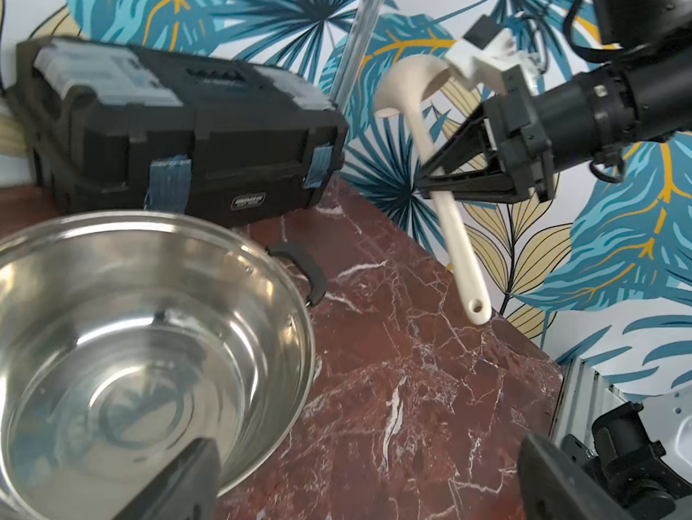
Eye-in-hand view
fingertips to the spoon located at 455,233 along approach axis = 19.7 cm
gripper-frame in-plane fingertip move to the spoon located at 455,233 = 6.8 cm to the right; 3.7 cm down
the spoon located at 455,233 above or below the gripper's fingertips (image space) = above
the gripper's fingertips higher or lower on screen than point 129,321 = lower
